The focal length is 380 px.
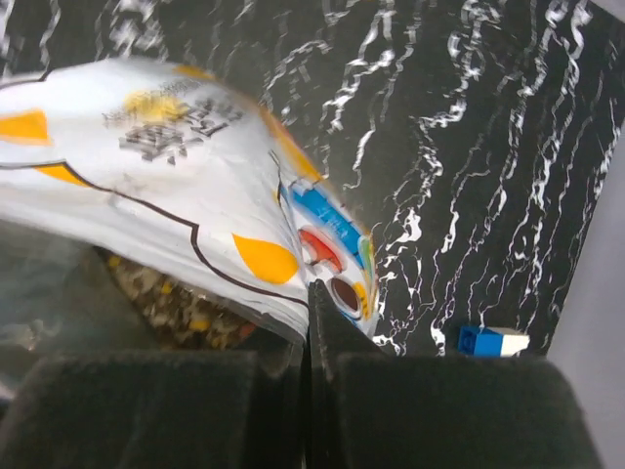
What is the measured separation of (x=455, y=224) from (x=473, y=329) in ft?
0.436

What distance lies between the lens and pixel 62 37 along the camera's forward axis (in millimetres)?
347

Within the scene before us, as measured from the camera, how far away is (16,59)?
339 millimetres

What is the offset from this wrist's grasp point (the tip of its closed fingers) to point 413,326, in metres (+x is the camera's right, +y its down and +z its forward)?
(0.124, 0.088, 0.317)

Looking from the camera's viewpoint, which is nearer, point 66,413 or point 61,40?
point 66,413

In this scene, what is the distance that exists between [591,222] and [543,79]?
0.675 feet

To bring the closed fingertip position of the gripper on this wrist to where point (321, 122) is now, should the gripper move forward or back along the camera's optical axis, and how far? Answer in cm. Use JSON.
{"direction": "forward", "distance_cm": 26.6}

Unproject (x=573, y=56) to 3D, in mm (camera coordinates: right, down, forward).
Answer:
(339, -237, 491)

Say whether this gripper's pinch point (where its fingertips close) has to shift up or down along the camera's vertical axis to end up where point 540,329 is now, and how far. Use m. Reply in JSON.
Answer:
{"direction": "down", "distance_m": 0.104}

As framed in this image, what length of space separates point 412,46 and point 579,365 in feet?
1.512

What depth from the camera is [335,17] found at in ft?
1.339

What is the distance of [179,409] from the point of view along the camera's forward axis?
30mm

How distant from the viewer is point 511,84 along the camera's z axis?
1.546 feet

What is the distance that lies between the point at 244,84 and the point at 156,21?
0.099m

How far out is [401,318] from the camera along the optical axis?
46.1 cm

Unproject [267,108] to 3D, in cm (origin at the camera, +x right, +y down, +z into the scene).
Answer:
(-4.8, -13.5, 39.9)

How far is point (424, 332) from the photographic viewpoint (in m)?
0.470

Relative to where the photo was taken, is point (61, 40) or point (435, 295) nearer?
point (61, 40)

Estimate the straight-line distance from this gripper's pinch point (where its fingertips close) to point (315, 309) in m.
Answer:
0.039

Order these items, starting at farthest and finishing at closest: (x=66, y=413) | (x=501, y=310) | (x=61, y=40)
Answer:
(x=501, y=310) > (x=61, y=40) > (x=66, y=413)

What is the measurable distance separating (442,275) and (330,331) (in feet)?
1.339

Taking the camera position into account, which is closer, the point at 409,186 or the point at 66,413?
the point at 66,413

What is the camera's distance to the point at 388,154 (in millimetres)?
438

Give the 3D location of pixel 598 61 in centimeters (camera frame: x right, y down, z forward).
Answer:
(37.8, -23.5, 50.2)

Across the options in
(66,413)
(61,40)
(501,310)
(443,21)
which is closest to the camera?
(66,413)

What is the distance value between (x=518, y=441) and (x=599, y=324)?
23.50 inches

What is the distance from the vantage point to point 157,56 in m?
0.368
